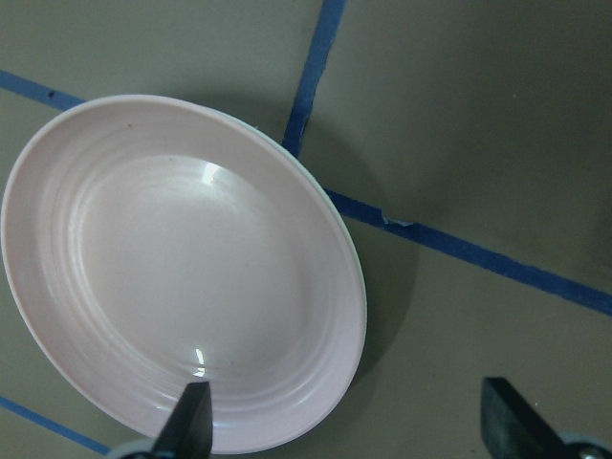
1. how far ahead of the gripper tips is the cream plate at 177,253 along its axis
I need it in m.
0.097 meters ahead.
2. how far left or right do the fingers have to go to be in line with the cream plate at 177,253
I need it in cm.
Roughly 8.8 centimeters left.
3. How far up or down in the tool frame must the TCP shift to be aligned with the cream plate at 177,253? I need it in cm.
Move 3.4 centimeters up.
